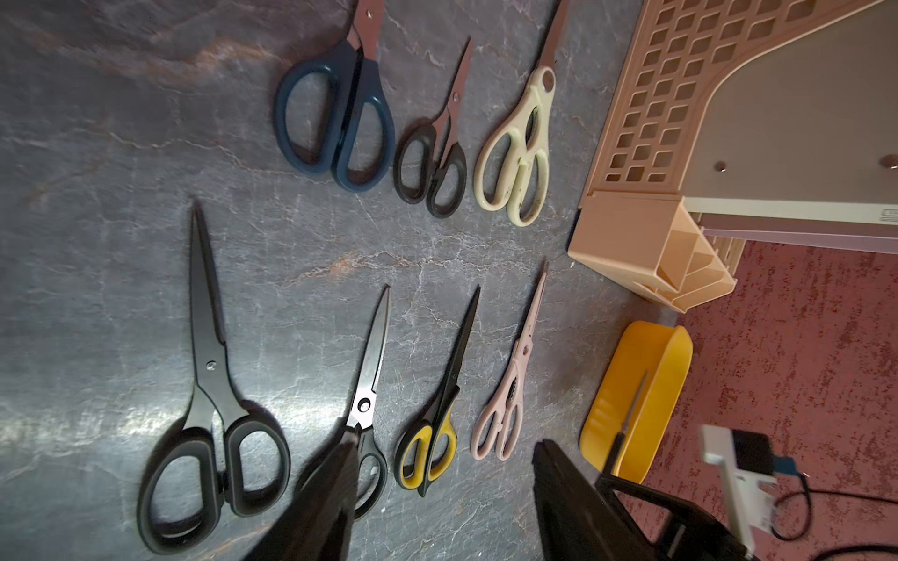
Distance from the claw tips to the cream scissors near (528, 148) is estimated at 24.2 centimeters.
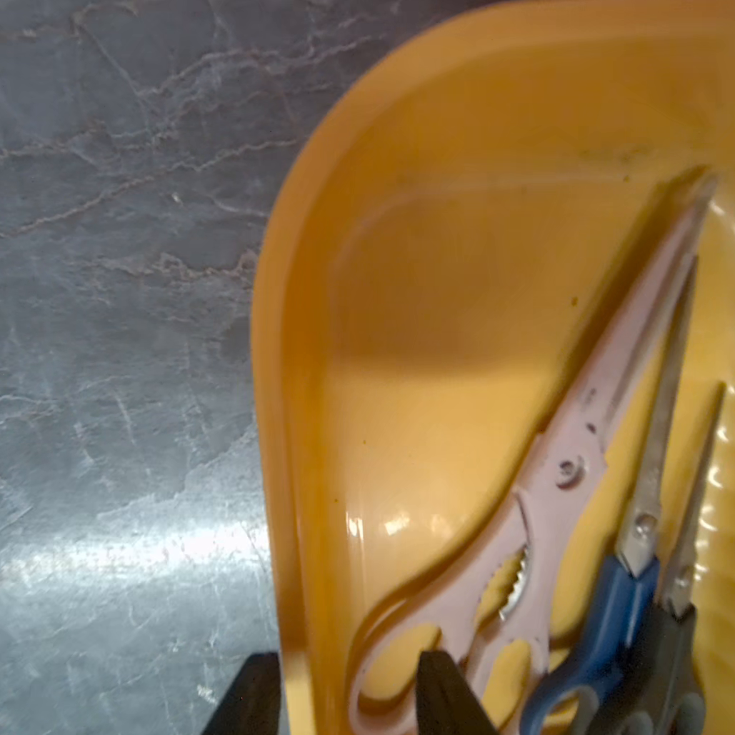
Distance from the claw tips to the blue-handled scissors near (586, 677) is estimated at 12.6 centimeters.
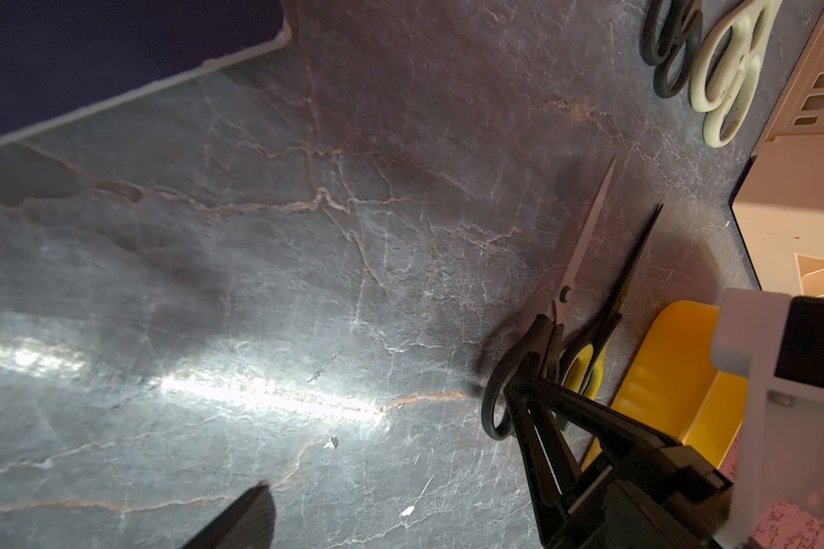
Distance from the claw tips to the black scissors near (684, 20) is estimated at 29.3 centimeters.
